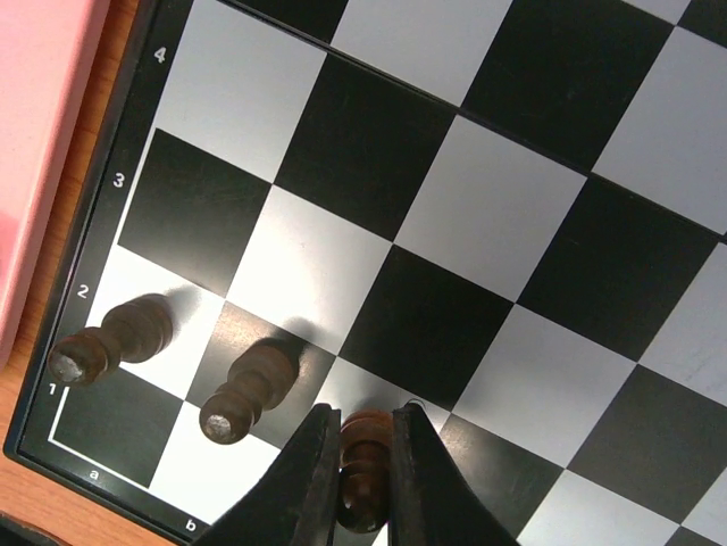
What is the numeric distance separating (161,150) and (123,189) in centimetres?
1.4

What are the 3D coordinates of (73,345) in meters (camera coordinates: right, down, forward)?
(-0.061, 0.015, 0.092)

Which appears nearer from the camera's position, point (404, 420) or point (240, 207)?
point (404, 420)

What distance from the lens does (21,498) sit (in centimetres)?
15.4

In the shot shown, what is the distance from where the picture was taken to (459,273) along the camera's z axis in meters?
0.10

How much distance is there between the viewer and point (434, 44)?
0.312 ft

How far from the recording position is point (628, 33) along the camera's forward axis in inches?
3.55

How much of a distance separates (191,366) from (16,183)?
0.07 metres

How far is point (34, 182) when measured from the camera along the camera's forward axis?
11.3 centimetres

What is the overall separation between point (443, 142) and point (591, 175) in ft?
0.11

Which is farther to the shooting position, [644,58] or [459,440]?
[459,440]

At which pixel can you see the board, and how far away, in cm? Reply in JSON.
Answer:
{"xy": [454, 205], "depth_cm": 10.1}

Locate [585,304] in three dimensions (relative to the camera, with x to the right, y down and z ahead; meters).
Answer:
(0.051, 0.007, 0.101)

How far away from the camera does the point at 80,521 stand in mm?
153

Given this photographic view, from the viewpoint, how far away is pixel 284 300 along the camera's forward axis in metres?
0.11

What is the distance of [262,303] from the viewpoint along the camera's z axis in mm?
111

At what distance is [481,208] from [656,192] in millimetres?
37
